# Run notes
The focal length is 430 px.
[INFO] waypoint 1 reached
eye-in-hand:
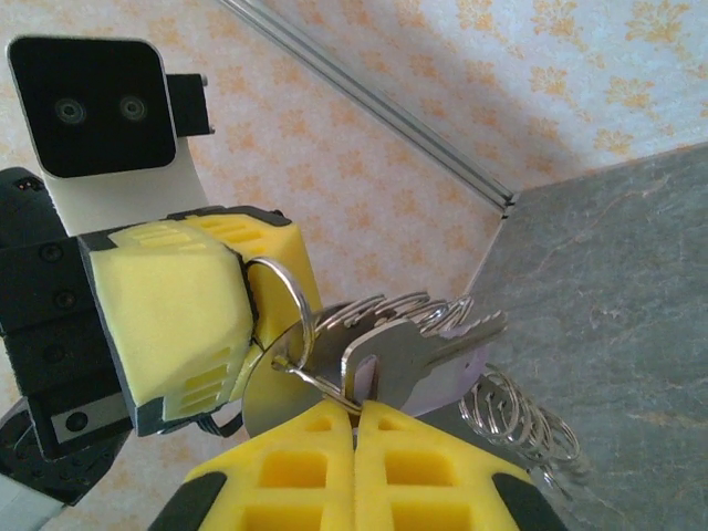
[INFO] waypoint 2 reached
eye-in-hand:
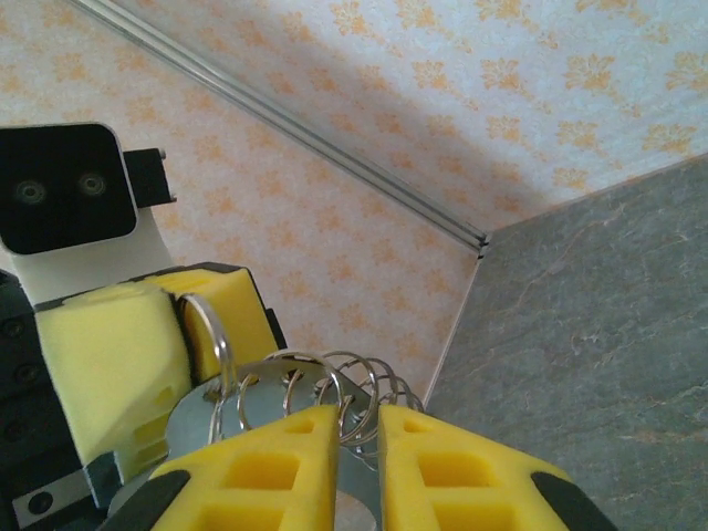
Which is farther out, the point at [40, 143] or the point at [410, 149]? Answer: point at [410, 149]
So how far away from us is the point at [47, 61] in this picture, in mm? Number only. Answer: 682
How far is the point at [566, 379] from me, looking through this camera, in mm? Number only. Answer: 483
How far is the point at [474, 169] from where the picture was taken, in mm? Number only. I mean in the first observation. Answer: 813
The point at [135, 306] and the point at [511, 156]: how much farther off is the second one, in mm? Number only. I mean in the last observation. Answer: 540
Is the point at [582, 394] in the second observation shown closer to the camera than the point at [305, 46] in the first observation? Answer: yes
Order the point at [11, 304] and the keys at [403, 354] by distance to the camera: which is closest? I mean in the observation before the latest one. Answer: keys at [403, 354]
